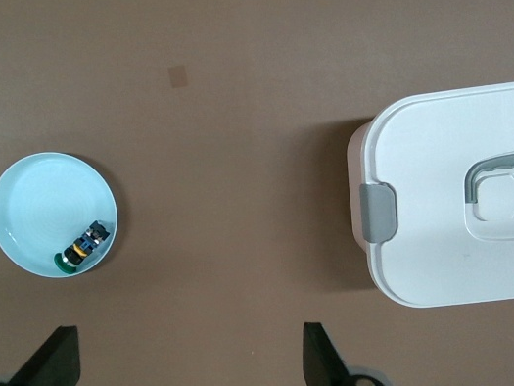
Between the light-blue dish and the lid located at (443, 192), the one closer to the camera is the lid.
Width-wise, the light-blue dish comes in at 19 cm.
